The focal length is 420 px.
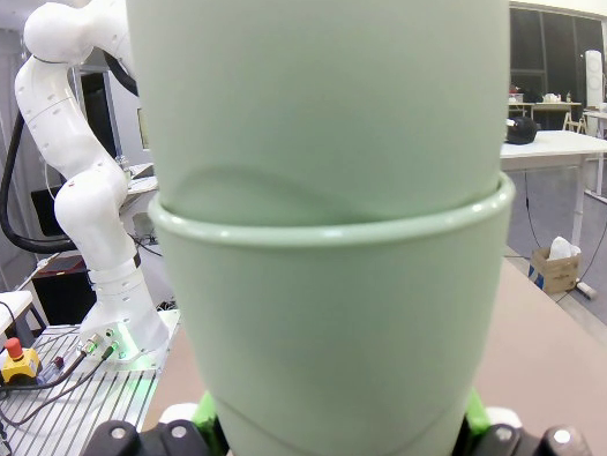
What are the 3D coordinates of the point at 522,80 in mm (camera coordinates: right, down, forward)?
(3343, -2304, 5474)

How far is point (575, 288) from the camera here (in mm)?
2212

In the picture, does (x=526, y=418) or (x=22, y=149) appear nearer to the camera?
(x=526, y=418)

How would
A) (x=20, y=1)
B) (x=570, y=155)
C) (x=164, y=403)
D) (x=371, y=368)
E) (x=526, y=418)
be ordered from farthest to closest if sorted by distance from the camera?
(x=20, y=1) → (x=570, y=155) → (x=164, y=403) → (x=526, y=418) → (x=371, y=368)

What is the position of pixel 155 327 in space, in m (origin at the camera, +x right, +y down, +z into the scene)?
(-0.327, 0.216, 0.851)

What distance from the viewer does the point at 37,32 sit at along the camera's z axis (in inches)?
21.75

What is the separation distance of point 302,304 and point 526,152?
1898 millimetres

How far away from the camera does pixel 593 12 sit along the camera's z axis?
15.929 ft

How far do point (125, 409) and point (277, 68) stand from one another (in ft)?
2.58

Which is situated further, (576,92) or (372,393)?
(576,92)

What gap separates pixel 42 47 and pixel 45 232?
2.52 meters

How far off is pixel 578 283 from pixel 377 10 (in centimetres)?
276.2

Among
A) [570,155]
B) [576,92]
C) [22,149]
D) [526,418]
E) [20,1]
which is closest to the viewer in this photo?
[526,418]

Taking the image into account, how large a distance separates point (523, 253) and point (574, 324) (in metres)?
2.52

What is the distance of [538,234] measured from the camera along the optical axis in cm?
288.8

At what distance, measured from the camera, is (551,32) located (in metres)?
5.18

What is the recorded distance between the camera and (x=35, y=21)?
21.47 inches

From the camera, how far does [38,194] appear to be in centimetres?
240.1

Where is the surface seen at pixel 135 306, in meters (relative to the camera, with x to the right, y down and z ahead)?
(-0.353, 0.162, 0.808)

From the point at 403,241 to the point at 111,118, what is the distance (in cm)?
498.9

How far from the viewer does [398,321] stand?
0.215ft

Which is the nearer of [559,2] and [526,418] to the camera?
[526,418]

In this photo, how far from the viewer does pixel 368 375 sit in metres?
0.07
